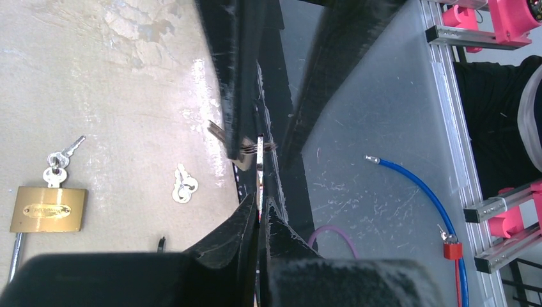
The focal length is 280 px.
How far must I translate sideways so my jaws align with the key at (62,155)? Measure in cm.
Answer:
Left by 22.6 cm.
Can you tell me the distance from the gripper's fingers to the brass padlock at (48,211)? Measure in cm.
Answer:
25.9 cm.
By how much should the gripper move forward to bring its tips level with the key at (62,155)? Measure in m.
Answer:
0.120 m.
